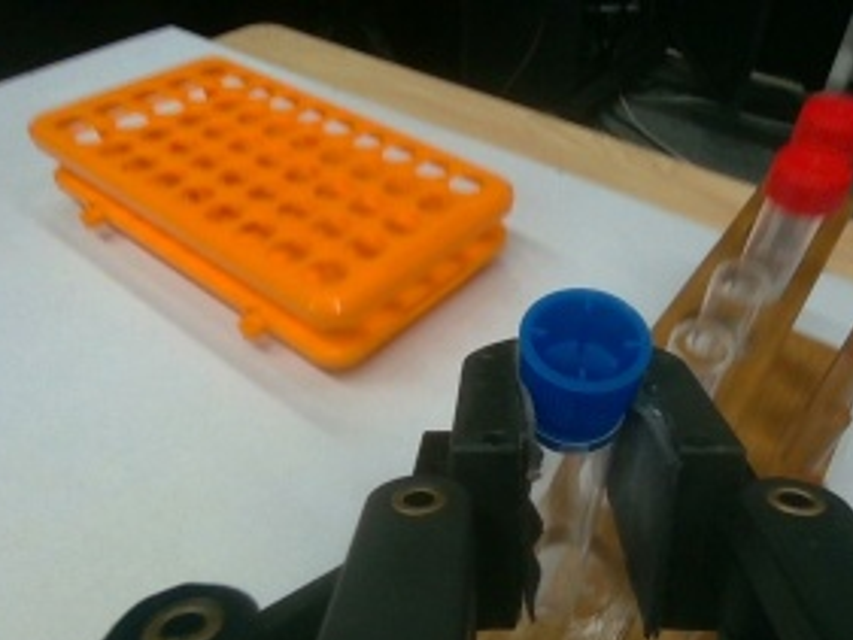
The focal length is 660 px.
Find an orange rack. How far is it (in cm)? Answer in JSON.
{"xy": [323, 219], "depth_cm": 29.4}
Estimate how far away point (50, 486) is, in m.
0.25
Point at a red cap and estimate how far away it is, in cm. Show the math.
Location: (808, 177)
Edge pixels: (773, 170), (849, 192)
Size in the image = sqrt((849 - 773)**2 + (192 - 170)**2) = 79 px
Actual size ~ 2.0 cm
Distance from the camera = focal length * actual size / size in the image = 660 * 2.0 / 79 = 16.7 cm
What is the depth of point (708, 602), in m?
0.08
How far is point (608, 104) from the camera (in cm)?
186.5
